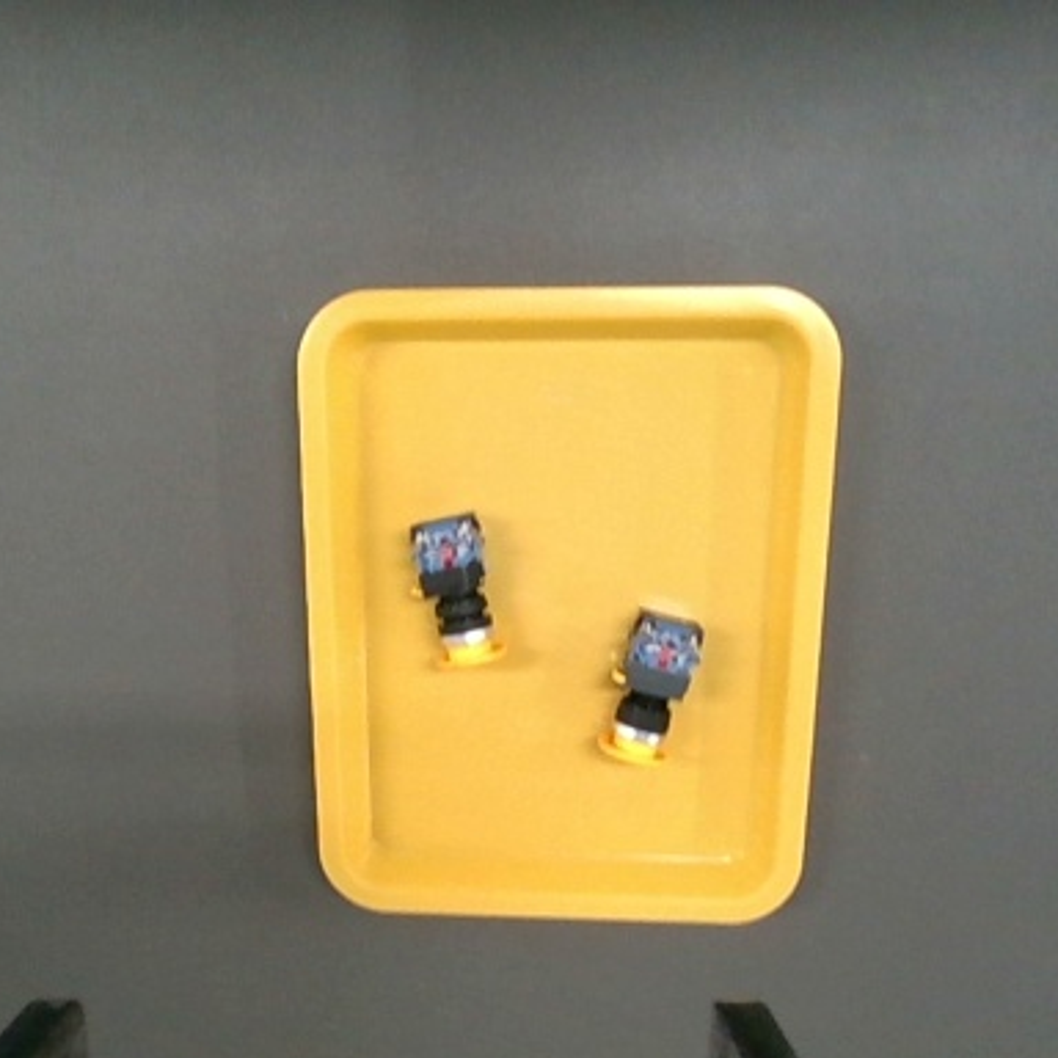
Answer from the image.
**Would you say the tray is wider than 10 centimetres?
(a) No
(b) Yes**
b

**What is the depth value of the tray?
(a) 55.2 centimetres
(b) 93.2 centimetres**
a

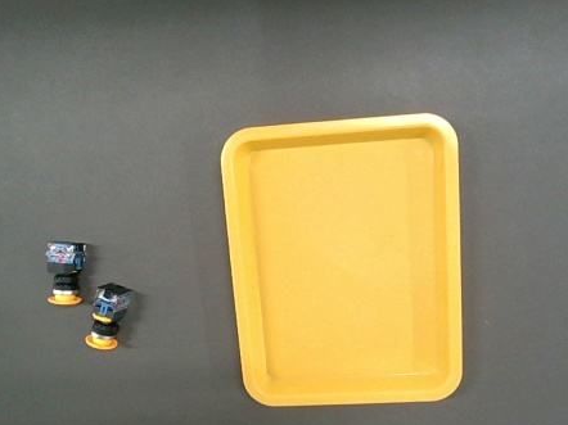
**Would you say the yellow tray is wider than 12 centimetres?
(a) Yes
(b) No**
a

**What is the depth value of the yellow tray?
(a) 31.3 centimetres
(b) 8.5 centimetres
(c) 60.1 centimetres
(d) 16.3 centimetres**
c

